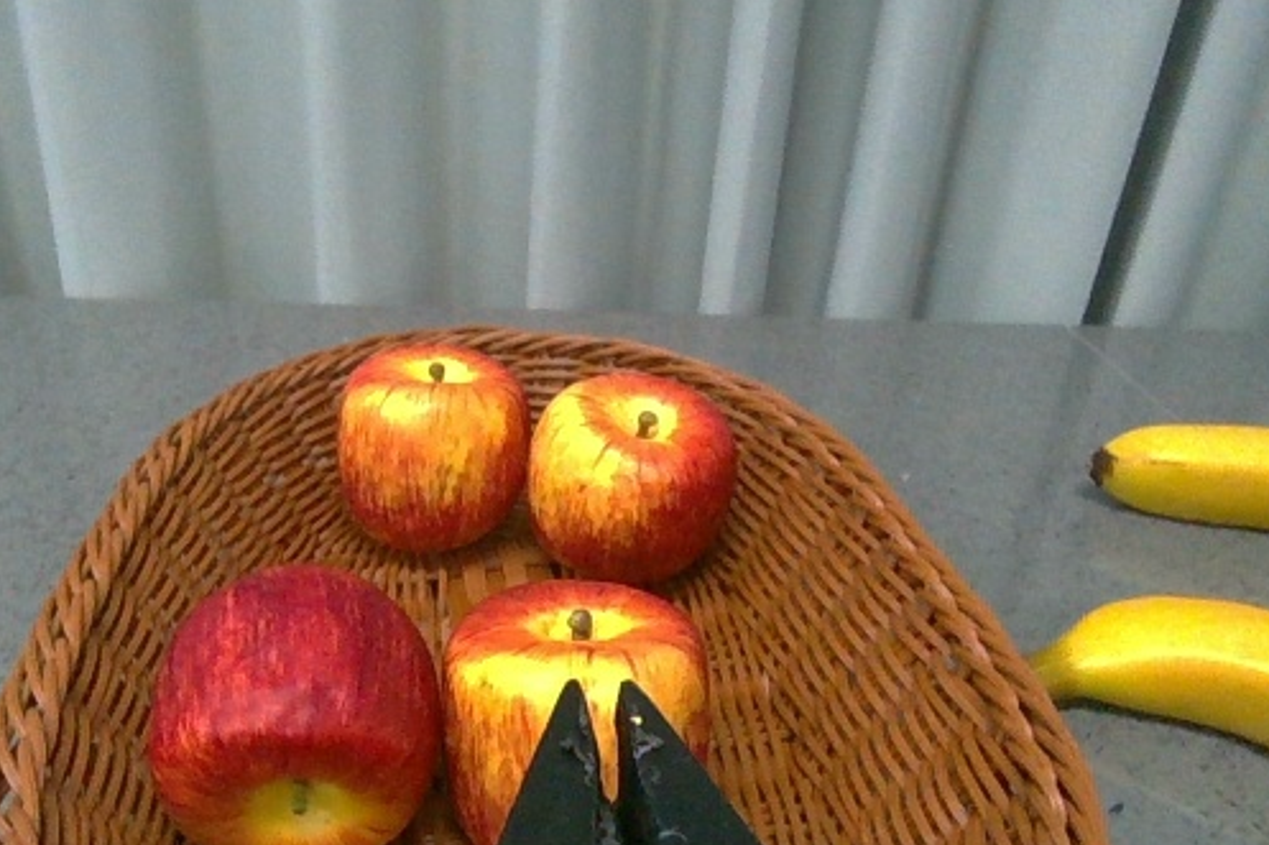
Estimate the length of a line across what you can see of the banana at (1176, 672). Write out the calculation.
Real size: about 3.9 cm
Edge pixels: (1165, 717), (1195, 598)
Apparent size = sqrt((1195 - 1165)^2 + (717 - 598)^2) = 123 px
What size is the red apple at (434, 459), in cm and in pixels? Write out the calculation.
Real size: about 7.5 cm
Edge pixels: (434, 345), (434, 550)
Apparent size = 550 - 345 = 205 px
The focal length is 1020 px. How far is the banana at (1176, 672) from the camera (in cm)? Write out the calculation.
Distance = focal length * real size / apparent size = 1020 * 3.9 / 123 = 32.3 cm
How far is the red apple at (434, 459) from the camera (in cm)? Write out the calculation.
Distance = focal length * real size / apparent size = 1020 * 7.5 / 205 = 37.3 cm
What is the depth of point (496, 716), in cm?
23.1
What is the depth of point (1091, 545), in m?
0.418
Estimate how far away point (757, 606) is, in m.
0.341
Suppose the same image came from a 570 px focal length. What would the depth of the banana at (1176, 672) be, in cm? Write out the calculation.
Distance = focal length * real size / apparent size = 570 * 3.9 / 123 = 18.1 cm
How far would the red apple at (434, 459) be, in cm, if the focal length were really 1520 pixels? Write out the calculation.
Distance = focal length * real size / apparent size = 1520 * 7.5 / 205 = 55.6 cm
